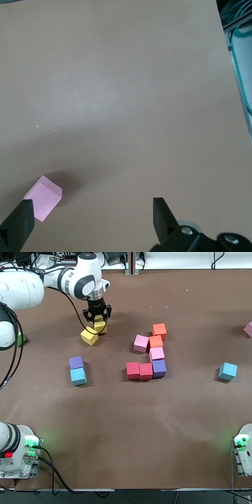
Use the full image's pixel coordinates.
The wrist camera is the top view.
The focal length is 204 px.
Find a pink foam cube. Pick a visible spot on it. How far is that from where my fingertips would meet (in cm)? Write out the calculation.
Where the fingertips would meet: pixel (93, 200), depth ≈ 16.4 cm
Pink foam cube: pixel (43, 197), depth ≈ 41.8 cm
Forward = object depth - fingertip depth = 41.8 - 16.4 = 25.4 cm
Right of the fingertips ≈ -12.1 cm
Down from the fingertips ≈ 8.7 cm
Straight-line distance = sqrt(forward^2 + right^2 + down^2) = sqrt(25.4^2 + (-12.1)^2 + 8.7^2) = 29.4 cm
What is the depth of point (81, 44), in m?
0.49
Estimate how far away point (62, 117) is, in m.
0.48
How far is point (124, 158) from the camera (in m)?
0.51
